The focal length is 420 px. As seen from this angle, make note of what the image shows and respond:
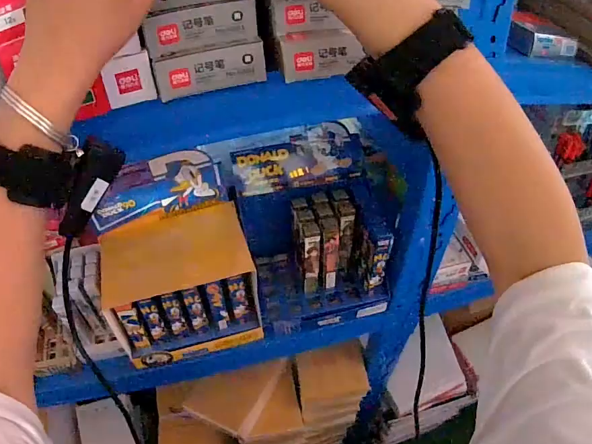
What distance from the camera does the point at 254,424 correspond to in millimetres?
849

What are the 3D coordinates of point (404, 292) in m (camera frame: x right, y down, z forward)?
(0.191, 0.119, 0.701)

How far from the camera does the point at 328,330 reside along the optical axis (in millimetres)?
667

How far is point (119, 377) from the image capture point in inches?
23.86

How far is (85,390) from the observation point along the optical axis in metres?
0.605

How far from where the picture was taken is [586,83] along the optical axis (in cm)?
49.4

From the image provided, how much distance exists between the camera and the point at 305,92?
36.0 cm

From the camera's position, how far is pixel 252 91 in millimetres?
342

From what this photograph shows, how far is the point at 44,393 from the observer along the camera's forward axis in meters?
0.584

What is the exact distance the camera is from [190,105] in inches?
13.22
